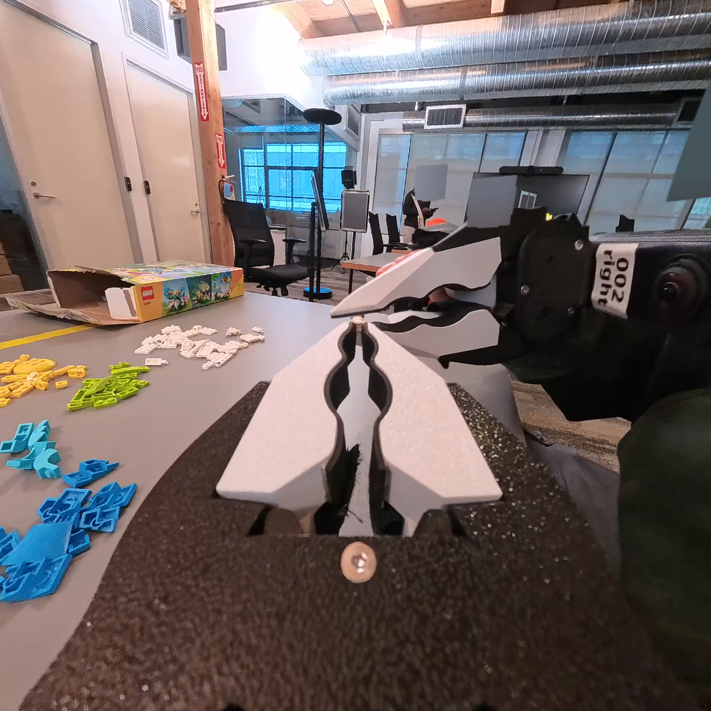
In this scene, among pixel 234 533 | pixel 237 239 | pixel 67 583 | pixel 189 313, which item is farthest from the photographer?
pixel 237 239

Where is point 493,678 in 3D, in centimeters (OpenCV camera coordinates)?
(1.8, 4.2, 3.9)

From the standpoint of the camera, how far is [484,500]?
2.49 inches

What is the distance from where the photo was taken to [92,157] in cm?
326.3

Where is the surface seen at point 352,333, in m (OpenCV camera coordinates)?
(-0.001, -0.009, 0.123)

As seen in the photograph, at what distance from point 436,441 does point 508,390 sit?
323 millimetres

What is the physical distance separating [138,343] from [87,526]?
0.983 feet

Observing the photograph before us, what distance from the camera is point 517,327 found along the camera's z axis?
18.7 cm

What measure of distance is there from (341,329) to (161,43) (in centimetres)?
564.7

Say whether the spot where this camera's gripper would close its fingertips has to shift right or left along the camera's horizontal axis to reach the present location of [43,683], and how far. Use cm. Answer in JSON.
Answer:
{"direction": "left", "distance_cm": 4.4}

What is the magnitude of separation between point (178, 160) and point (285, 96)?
1.74 meters

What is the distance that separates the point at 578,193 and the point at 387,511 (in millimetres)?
6194

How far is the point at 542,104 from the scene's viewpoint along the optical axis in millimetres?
4849

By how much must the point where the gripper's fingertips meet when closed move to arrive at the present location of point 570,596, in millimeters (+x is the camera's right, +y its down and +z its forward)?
(35, 55, -103)

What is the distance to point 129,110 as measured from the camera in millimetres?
3432

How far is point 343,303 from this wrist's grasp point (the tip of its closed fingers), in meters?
0.02

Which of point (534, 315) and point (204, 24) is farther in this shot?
point (204, 24)

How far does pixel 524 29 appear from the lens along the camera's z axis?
3203mm

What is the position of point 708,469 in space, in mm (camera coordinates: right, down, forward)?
(204, 66, 173)

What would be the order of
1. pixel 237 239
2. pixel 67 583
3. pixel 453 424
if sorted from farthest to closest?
pixel 237 239 → pixel 67 583 → pixel 453 424

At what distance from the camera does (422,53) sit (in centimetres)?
363.5

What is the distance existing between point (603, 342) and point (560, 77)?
216.21 inches

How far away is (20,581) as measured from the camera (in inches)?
5.31

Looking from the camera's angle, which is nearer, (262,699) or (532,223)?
(262,699)

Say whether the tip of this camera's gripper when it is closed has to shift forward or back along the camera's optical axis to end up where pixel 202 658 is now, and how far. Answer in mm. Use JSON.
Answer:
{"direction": "back", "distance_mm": 112}

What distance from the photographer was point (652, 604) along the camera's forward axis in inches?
6.99

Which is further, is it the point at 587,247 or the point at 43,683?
the point at 587,247
